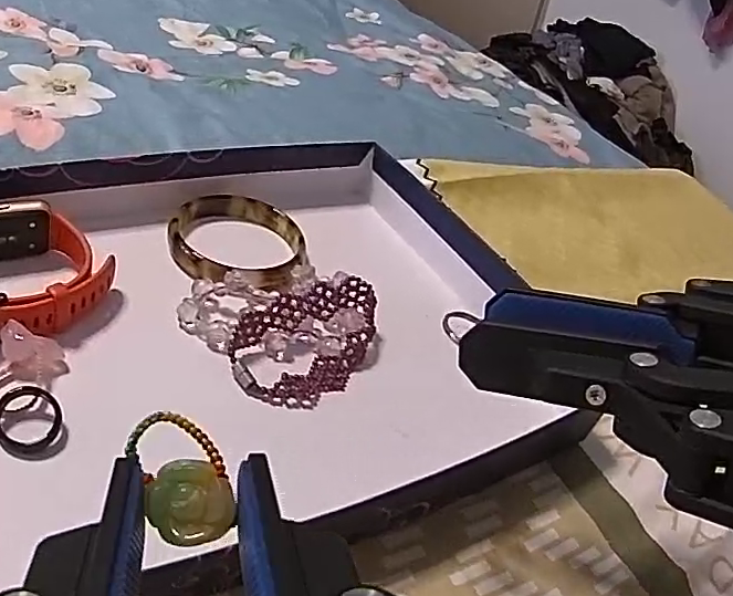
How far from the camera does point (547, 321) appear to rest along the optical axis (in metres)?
0.181

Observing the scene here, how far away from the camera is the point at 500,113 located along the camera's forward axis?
0.830 meters

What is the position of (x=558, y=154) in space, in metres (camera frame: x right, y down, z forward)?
(0.234, -0.166, 0.776)

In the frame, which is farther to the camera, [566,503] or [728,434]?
[566,503]

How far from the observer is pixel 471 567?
0.211 metres

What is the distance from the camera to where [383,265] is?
326 mm

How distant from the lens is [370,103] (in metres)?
0.707

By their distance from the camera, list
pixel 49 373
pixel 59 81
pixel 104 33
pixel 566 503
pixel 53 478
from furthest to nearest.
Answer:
pixel 104 33
pixel 59 81
pixel 566 503
pixel 49 373
pixel 53 478

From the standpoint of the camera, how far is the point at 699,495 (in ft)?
0.398

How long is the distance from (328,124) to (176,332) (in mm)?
413

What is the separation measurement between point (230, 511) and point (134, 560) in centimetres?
2.9

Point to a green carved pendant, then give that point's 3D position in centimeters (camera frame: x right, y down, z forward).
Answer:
(186, 502), at (-3.1, 3.7, 11.5)

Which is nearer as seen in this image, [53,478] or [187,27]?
[53,478]

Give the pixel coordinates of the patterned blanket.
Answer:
(406, 581)

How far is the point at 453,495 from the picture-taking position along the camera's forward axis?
8.69 inches

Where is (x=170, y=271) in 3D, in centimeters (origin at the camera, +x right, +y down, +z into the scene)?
(-8.1, -1.1, 27.5)

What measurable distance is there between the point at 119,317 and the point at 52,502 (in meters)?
0.086

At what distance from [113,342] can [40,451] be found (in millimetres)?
56

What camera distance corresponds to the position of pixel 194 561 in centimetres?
15.1
